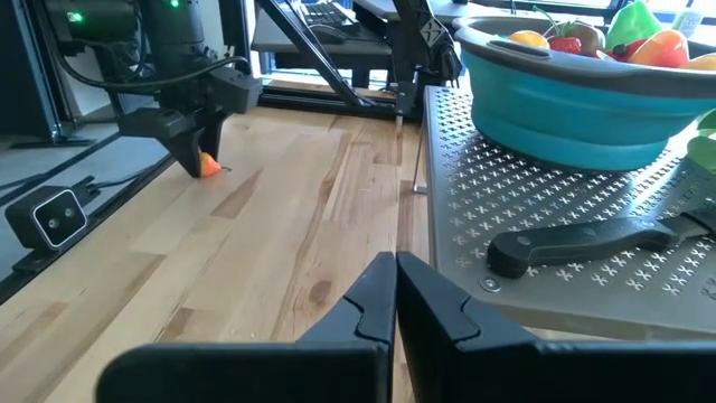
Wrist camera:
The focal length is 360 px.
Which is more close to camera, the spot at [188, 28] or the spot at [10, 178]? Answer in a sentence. Comparing how far the spot at [188, 28] and the spot at [10, 178] are from the camera, the nearer is the spot at [188, 28].
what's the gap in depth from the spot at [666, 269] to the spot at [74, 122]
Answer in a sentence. The front-to-back separation from the spot at [666, 269] back to the spot at [74, 122] is 2214 mm.
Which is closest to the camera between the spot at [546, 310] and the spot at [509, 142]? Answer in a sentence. Depth-wise, of the spot at [546, 310] and the spot at [509, 142], the nearer is the spot at [546, 310].
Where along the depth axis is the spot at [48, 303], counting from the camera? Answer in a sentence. The picture puts the spot at [48, 303] at a depth of 291 mm.
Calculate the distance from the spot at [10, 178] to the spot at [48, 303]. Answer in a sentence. A straight line from the spot at [10, 178] to the spot at [48, 303] would be 2276 mm long.
